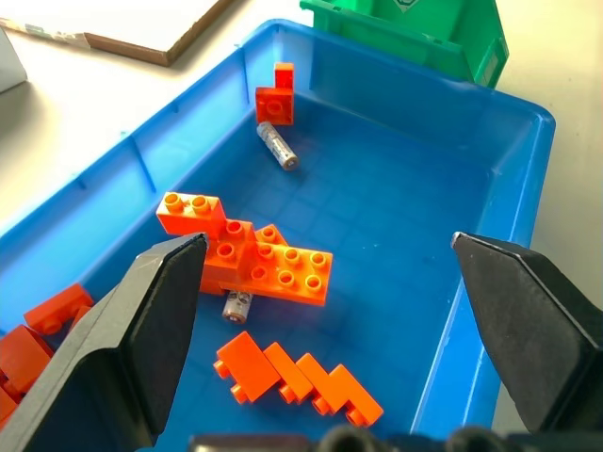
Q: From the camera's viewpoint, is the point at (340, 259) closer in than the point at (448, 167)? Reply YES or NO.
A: YES.
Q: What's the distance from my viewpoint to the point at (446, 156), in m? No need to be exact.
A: Roughly 0.28 metres.
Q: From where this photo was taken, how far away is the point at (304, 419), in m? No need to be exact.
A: Roughly 0.18 metres.
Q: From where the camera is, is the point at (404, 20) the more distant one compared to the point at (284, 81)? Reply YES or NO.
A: YES.
